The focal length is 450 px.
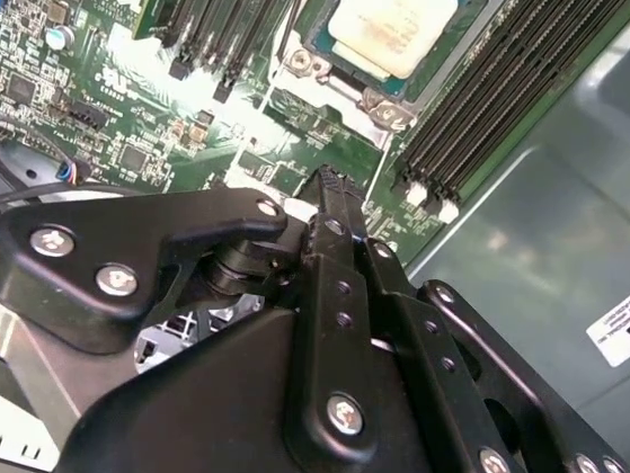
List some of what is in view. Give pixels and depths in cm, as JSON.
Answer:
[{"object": "cpu", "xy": [397, 11], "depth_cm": 18.1}]

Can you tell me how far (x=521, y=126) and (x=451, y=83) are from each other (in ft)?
0.138

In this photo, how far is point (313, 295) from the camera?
86 millimetres

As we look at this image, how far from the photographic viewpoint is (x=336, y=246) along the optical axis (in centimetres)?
11.7

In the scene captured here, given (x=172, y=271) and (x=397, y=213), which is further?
(x=397, y=213)

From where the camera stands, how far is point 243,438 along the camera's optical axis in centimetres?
6.0

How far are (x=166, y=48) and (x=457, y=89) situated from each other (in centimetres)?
13.1

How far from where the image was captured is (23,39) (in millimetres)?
190

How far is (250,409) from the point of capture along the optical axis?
2.54 inches

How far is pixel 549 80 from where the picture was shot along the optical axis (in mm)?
203

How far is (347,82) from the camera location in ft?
0.652

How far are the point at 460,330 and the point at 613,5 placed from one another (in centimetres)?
16.9

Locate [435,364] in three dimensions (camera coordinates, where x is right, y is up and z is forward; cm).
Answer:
(2.2, -2.4, 8.4)

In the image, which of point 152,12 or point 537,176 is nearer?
point 152,12

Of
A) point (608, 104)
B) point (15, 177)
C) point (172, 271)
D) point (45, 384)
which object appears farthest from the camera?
point (15, 177)

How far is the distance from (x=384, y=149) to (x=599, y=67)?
10.0 cm

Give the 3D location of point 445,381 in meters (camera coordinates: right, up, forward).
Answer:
(0.023, -0.026, 0.081)

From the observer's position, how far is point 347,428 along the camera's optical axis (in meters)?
0.062
